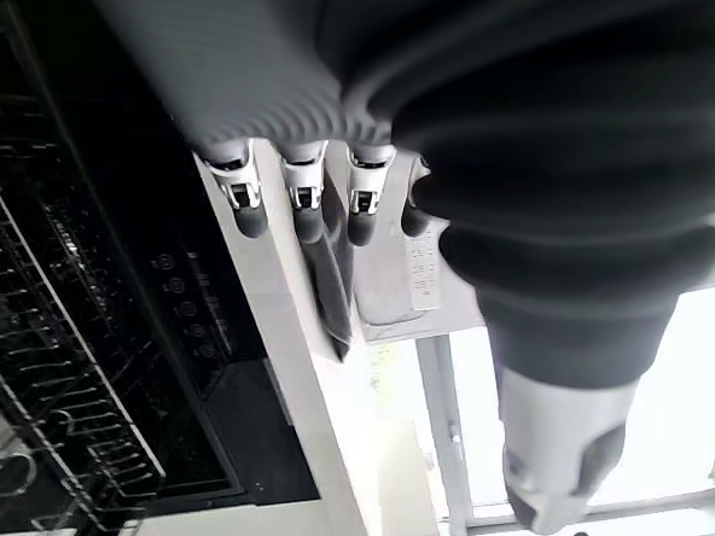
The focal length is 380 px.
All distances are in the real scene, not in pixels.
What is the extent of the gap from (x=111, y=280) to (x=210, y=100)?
36.5cm

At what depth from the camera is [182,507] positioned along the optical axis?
478 mm

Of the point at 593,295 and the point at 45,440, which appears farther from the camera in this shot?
the point at 45,440

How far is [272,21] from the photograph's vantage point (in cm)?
5.9

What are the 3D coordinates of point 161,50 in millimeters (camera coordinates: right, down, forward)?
(-36, -40, 73)

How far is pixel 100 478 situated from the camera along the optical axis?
0.45 metres

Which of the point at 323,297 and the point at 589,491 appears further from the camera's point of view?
the point at 323,297

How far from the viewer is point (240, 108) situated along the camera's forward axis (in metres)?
0.09

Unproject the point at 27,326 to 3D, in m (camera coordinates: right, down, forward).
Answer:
(-0.343, 0.062, 0.393)

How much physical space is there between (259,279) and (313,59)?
0.27 metres

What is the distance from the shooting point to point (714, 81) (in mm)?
42

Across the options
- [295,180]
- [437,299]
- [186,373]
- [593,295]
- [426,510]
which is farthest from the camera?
[437,299]

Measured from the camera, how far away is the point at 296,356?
349mm

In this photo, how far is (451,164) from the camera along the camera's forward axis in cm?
6.3

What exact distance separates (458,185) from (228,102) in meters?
0.05

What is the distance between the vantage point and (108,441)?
17.42 inches

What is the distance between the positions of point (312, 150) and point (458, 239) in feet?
0.26

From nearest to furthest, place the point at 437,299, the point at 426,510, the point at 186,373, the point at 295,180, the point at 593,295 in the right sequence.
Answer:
the point at 593,295, the point at 295,180, the point at 186,373, the point at 426,510, the point at 437,299

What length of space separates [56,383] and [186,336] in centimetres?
16.8

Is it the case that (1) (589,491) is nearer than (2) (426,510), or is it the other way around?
(1) (589,491)

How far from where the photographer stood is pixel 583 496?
93 millimetres

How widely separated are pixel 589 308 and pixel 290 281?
0.29 meters

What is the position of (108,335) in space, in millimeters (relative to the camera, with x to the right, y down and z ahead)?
(-264, 72, 400)
